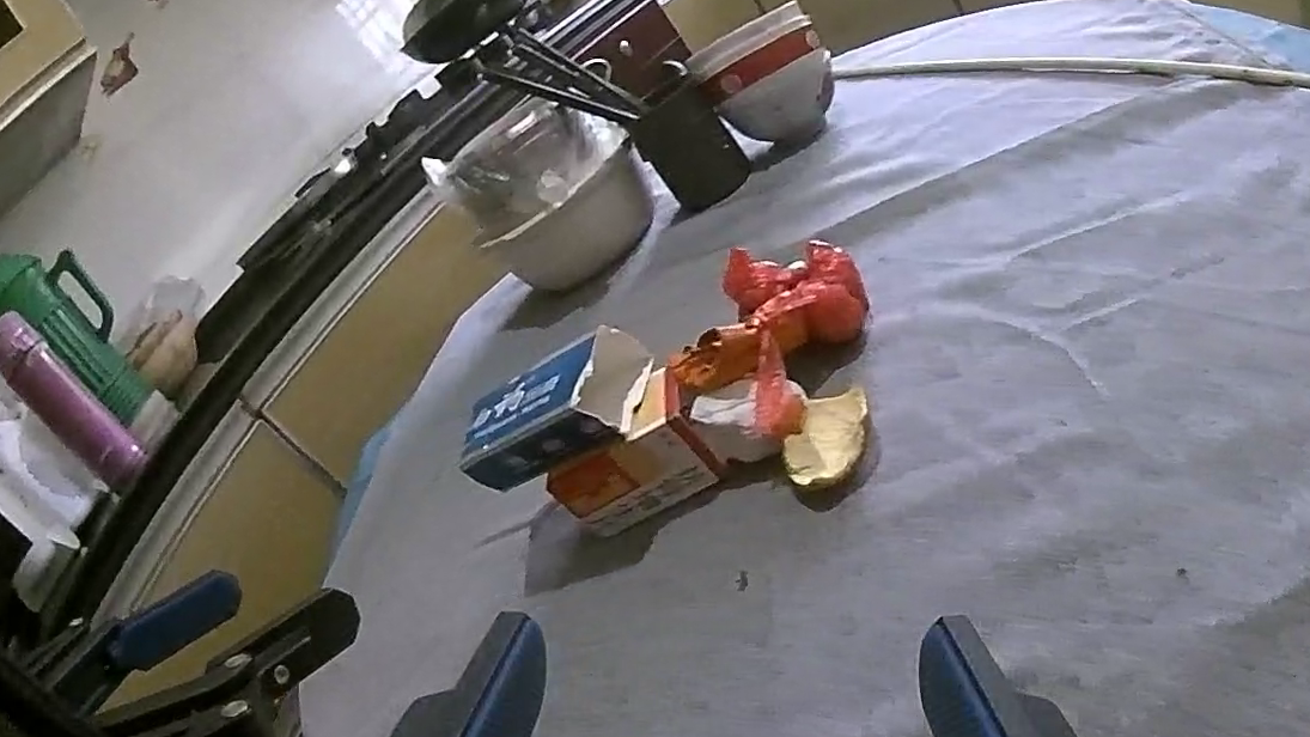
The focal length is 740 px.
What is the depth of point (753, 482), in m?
0.350
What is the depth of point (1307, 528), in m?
0.183
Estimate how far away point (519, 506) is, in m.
0.448
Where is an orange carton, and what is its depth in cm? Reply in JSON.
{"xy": [637, 482], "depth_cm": 35.8}
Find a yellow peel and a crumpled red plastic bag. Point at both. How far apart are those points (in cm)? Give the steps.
Yellow peel: at (830, 440), depth ≈ 31.3 cm
Crumpled red plastic bag: at (800, 297), depth ≈ 36.7 cm
Difference across the image ≈ 7.2 cm
Depth difference = 36.7 - 31.3 = 5.4 cm
Straight-line distance = √(difference across the image² + depth difference²) = √(7.2² + 5.4²) = 9.0 cm
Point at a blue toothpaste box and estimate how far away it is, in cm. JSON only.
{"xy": [541, 410], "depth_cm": 32.6}
